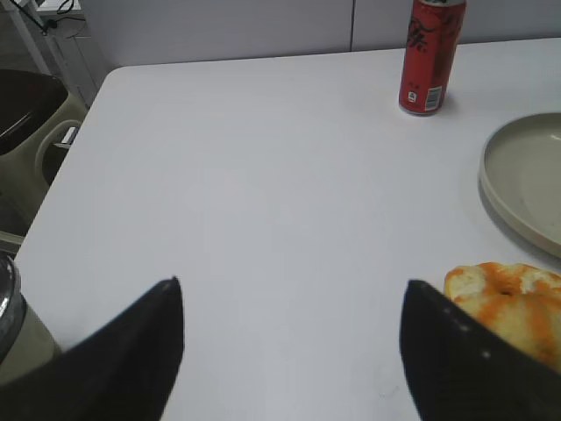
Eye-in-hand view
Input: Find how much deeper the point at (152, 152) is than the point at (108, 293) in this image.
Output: 12.7cm.
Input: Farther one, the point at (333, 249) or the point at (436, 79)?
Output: The point at (436, 79).
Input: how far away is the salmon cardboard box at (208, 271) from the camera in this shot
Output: I can't see the salmon cardboard box here.
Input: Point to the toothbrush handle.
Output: I'd need a view that shows the toothbrush handle, and this one doesn't.
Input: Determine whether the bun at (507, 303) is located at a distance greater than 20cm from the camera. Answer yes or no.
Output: Yes.
